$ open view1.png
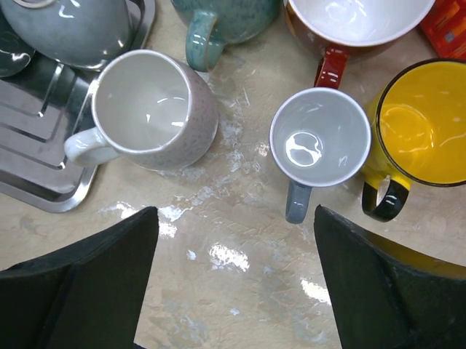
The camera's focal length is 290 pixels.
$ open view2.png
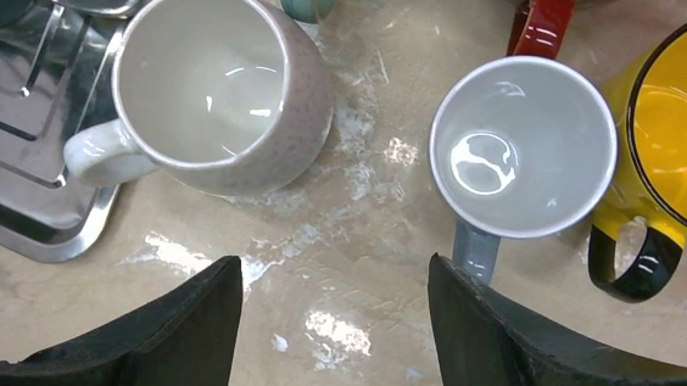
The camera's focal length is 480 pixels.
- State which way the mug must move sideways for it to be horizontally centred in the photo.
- right
